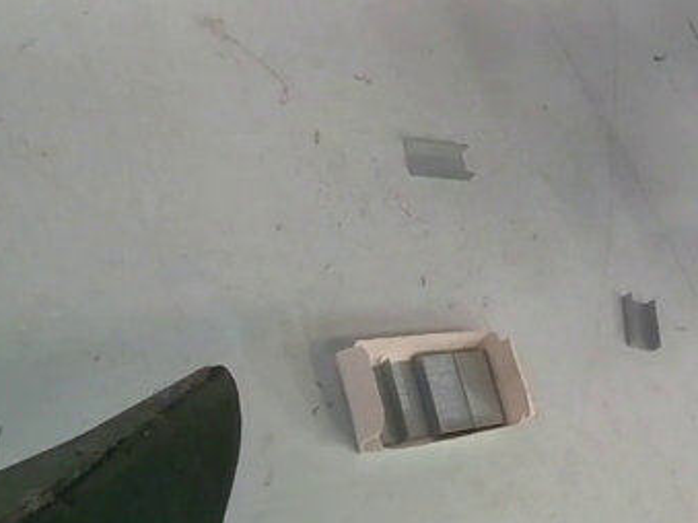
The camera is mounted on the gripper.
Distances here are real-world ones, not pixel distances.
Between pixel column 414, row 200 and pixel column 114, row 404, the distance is 13.0 cm.
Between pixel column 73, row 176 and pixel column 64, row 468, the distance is 18.1 cm.
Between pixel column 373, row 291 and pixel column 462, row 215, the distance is 5.4 cm.
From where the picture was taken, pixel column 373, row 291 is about 29.8 cm away.
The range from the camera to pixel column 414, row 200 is 32.5 cm.
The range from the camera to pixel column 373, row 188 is 31.9 cm.
